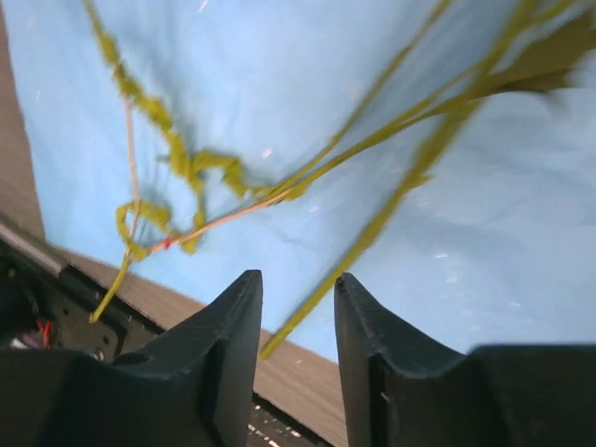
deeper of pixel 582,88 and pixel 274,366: Pixel 274,366
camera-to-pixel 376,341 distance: 8.4 cm
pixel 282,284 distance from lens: 25.3 cm
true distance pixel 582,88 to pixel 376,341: 14.3 cm
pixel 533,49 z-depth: 16.3 cm
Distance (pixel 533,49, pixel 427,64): 4.0 cm
